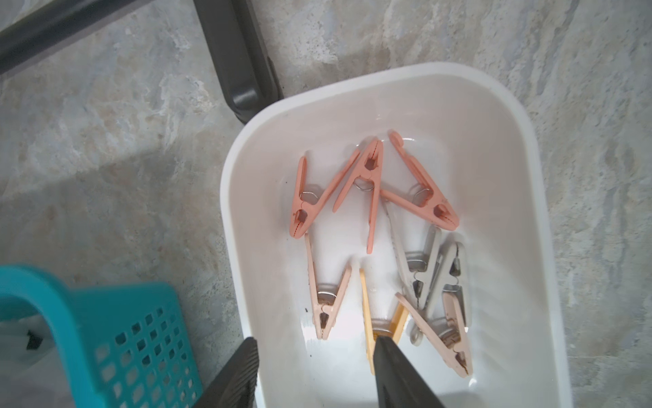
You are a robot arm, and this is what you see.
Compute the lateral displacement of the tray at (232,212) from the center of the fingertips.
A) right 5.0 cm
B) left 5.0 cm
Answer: B)
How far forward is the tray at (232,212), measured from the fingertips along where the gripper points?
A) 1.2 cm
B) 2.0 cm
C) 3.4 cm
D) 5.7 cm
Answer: D)
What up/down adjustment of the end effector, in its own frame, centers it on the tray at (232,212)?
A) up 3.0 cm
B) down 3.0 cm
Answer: A)
